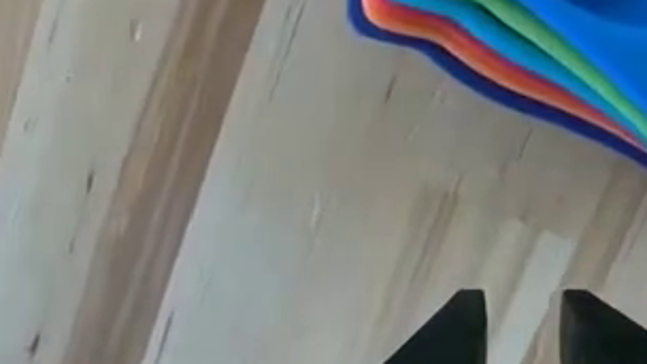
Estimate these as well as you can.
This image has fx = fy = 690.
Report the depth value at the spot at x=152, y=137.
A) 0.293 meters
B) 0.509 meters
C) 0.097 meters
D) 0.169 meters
D
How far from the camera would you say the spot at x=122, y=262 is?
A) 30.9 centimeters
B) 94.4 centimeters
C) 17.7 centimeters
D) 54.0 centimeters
C
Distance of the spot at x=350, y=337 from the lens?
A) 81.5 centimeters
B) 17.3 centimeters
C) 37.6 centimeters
B
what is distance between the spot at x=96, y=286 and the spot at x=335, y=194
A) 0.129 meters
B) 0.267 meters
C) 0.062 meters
C
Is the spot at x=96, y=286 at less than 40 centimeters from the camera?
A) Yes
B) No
A
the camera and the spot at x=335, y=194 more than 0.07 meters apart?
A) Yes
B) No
A
